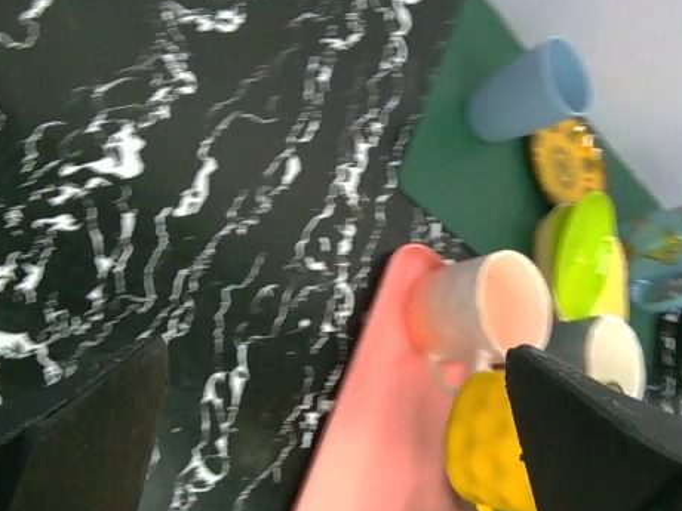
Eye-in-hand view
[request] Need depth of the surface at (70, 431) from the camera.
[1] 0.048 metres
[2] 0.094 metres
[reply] 2
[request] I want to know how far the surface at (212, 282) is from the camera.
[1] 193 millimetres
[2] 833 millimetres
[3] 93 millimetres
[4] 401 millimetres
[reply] 4
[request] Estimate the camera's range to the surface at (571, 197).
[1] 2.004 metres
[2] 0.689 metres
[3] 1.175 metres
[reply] 2
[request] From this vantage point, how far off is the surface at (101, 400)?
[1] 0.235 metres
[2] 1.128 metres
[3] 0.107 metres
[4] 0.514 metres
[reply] 3
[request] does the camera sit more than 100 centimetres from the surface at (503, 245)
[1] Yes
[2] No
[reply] 2
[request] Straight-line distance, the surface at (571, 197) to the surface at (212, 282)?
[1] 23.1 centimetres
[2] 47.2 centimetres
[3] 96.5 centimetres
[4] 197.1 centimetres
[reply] 2
